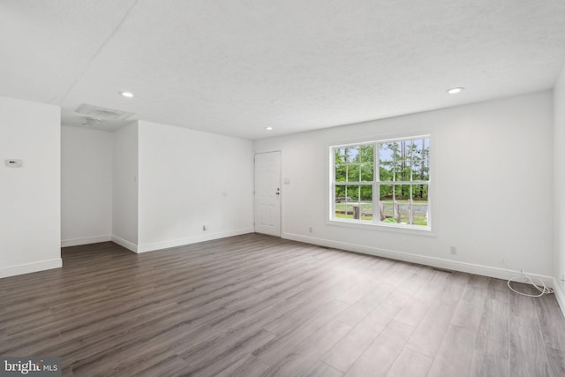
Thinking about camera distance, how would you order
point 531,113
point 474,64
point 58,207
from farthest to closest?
point 58,207, point 531,113, point 474,64

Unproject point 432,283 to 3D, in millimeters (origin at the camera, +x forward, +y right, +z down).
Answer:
(3342, 1948, 1241)

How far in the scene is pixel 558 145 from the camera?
289 centimetres

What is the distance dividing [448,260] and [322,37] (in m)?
3.70

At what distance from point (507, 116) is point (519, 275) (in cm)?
212

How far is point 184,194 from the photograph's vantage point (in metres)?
5.48

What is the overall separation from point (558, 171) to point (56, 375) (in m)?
4.99

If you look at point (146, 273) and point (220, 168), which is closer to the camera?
point (146, 273)

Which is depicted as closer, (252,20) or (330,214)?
(252,20)

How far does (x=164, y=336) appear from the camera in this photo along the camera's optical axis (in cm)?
215

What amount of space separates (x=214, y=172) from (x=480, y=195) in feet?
16.6

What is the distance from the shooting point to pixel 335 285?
327 cm

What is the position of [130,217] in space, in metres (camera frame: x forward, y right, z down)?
(5.11, -3.03, 0.58)

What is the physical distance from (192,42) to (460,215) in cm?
412

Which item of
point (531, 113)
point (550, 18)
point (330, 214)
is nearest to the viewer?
point (550, 18)

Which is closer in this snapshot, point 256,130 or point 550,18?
point 550,18

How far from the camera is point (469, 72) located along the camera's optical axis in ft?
8.91

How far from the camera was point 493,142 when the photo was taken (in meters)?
3.57

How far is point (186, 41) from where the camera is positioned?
214 centimetres

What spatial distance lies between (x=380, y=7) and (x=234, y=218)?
17.9ft

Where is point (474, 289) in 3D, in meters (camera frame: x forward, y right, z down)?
(3.17, 2.37, 1.24)

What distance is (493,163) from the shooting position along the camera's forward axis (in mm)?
3570

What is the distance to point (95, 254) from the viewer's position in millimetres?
4723
